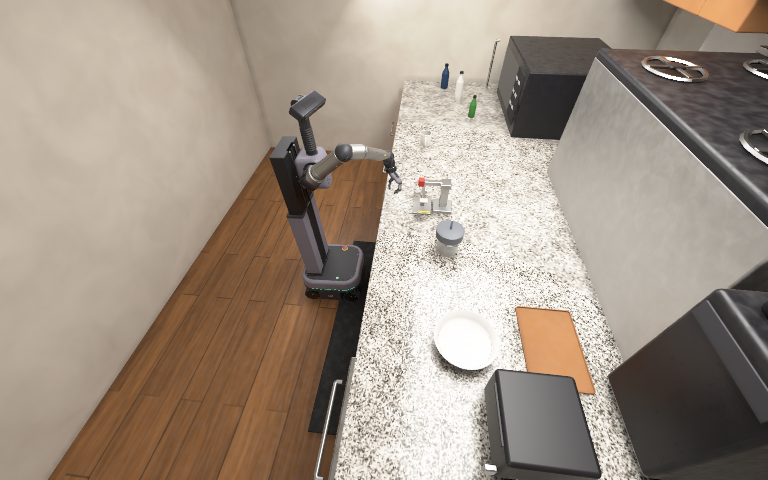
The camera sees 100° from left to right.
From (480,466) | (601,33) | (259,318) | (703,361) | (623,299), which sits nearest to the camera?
(703,361)

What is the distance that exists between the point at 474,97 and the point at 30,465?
141.97 inches

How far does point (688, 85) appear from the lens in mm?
1325

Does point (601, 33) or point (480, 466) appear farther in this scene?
point (601, 33)

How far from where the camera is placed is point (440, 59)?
126.72 inches

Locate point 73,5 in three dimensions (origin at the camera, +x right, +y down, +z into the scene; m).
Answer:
(-1.639, -1.238, 1.717)

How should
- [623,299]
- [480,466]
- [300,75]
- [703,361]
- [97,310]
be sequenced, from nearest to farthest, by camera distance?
[703,361], [480,466], [623,299], [97,310], [300,75]

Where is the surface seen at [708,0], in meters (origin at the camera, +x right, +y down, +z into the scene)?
(1.679, -1.239, 1.682)

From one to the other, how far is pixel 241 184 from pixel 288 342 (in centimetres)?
199.5

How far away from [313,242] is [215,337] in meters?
1.015

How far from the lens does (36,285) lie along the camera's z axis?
1.648 m

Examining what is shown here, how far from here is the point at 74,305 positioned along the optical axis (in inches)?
72.68

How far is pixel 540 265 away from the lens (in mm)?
1652

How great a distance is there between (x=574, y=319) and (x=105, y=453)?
262.0 cm

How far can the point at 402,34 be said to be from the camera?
3100 millimetres

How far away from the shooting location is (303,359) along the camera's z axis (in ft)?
7.343

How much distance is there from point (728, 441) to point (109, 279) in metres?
2.860

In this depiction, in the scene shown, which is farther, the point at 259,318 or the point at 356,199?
the point at 356,199

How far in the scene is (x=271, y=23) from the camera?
3.157 metres

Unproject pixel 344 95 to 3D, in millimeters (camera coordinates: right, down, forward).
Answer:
(-435, -1592, 3583)

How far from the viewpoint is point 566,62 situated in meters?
2.325

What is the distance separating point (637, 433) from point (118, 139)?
295.6cm

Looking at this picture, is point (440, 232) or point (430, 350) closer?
point (430, 350)
